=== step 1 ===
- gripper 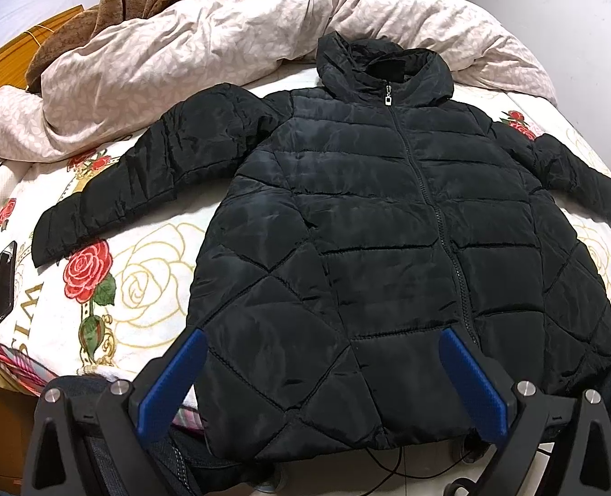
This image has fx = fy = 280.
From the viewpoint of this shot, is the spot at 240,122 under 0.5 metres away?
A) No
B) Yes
B) Yes
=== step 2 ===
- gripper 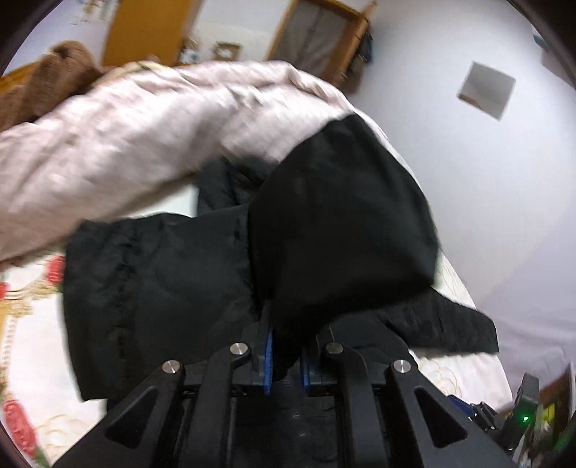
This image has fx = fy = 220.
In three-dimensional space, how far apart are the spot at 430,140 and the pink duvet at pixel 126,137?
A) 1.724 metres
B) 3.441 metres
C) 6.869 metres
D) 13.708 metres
A) 1.724 metres
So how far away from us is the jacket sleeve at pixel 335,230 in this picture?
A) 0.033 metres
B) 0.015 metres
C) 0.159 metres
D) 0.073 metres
D) 0.073 metres
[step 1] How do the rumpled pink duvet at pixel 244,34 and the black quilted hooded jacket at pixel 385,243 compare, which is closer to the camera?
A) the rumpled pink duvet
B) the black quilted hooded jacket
B) the black quilted hooded jacket
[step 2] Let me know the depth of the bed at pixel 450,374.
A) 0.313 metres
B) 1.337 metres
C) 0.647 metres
A) 0.313 metres
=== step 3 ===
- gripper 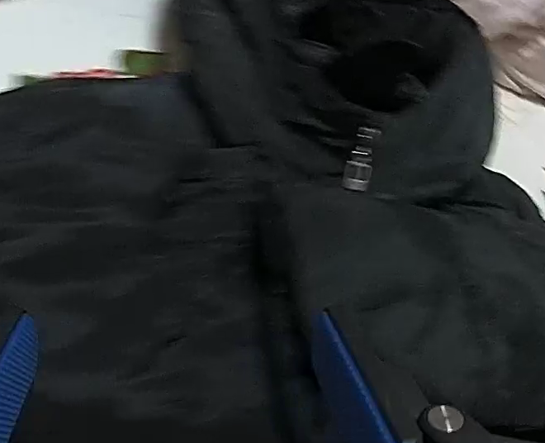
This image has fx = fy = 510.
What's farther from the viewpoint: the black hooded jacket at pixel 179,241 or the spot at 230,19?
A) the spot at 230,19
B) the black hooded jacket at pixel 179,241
A) the spot at 230,19
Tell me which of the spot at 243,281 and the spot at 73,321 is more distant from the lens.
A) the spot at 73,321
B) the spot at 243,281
B) the spot at 243,281
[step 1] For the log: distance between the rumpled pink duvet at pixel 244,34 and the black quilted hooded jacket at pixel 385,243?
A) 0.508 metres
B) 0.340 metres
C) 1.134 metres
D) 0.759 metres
A) 0.508 metres
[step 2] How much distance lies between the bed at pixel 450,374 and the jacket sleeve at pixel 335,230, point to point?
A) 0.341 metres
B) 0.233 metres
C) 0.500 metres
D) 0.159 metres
C) 0.500 metres
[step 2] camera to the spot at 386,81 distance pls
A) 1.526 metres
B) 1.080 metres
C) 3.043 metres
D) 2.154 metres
A) 1.526 metres
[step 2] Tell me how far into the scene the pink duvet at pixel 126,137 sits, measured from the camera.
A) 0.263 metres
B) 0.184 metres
A) 0.263 metres
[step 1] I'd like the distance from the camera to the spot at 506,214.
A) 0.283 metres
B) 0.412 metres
A) 0.283 metres
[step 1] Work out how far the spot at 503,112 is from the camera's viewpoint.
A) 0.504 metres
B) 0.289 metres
A) 0.504 metres
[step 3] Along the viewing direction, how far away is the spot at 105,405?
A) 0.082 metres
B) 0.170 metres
B) 0.170 metres
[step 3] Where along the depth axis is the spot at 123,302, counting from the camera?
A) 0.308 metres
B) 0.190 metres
B) 0.190 metres
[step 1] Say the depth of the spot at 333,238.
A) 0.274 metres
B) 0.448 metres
A) 0.274 metres
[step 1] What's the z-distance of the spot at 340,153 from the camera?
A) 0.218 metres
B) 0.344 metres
B) 0.344 metres
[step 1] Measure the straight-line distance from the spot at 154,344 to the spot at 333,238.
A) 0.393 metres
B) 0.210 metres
B) 0.210 metres
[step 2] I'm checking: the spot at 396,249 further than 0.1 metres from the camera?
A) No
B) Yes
A) No
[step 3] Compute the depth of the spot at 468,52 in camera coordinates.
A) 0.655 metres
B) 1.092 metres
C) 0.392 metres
C) 0.392 metres
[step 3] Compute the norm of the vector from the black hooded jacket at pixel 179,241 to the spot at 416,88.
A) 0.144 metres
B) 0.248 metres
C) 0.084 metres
B) 0.248 metres
